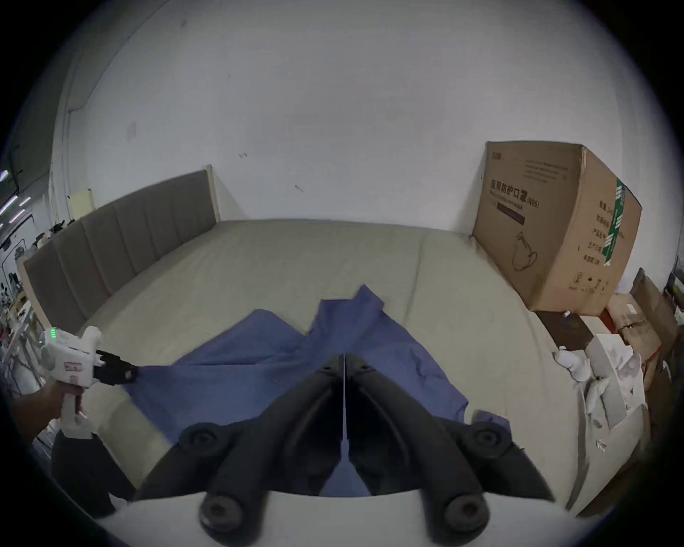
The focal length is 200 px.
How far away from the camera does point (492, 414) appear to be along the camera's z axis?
22.0 centimetres

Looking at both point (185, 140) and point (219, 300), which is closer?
point (219, 300)

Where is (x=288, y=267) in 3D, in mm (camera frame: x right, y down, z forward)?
(-167, -21, 617)

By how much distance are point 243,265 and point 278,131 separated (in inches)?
28.57

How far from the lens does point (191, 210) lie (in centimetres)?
89.0

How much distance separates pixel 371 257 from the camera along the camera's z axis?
2.211 feet

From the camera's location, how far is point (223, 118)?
803 mm

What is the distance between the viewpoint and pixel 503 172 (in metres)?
0.585

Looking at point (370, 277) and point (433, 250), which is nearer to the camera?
point (370, 277)

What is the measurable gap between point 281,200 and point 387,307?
86.8 centimetres

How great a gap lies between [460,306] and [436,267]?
7.51 inches

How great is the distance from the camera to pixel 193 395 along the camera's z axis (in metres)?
0.245

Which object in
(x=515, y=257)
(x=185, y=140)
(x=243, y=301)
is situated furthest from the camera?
(x=185, y=140)

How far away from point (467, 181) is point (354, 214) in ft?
1.984

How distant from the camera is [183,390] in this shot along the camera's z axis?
24.9 centimetres

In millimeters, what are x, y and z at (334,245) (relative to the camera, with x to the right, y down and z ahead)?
(-29, -108, 757)

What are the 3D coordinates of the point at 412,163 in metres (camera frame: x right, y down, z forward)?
(0.327, -0.517, 0.820)

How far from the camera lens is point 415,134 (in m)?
0.744

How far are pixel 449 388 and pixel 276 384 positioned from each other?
28.7 cm

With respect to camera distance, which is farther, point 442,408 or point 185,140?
point 185,140

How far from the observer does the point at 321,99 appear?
28.35 inches

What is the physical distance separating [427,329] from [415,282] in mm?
177

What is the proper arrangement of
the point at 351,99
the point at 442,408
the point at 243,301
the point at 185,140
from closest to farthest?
1. the point at 442,408
2. the point at 243,301
3. the point at 351,99
4. the point at 185,140
